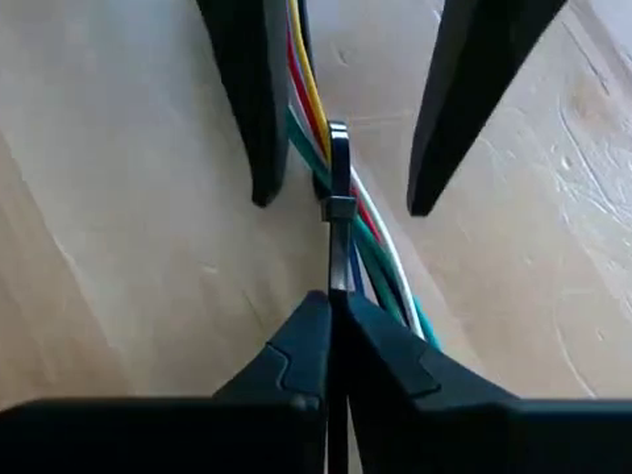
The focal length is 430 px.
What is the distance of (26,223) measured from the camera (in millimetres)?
113

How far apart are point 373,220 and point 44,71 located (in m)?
0.10

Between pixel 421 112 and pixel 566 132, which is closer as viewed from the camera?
pixel 421 112

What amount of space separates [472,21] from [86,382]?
0.12 m

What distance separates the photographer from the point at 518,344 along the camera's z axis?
125mm

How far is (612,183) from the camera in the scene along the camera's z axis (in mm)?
137

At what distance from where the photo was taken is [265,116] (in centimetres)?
9.0

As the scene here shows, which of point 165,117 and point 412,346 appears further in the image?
point 165,117

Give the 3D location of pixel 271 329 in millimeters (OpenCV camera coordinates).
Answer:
(-12, 25, 117)

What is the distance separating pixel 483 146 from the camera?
0.13 meters

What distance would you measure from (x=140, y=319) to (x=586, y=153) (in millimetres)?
144

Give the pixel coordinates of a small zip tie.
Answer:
[335, 208]

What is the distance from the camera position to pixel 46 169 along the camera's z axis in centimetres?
11.6

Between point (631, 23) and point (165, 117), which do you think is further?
point (631, 23)

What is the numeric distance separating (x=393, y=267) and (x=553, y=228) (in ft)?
0.18

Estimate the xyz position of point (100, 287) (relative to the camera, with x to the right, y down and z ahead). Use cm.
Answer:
(-5.8, 1.4, 11.3)

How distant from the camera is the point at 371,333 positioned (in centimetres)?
7.9

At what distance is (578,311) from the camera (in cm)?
12.9
